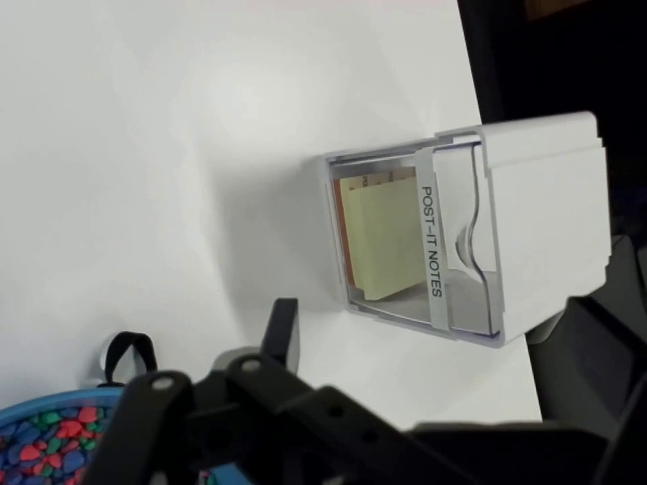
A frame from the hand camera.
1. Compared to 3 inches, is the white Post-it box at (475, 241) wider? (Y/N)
Y
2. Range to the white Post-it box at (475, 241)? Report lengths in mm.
253 millimetres
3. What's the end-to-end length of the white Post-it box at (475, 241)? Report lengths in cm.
17.7 centimetres
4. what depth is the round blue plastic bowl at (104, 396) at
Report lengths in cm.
21.4 centimetres
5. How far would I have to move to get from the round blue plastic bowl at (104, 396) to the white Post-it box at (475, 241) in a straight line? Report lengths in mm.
188 millimetres
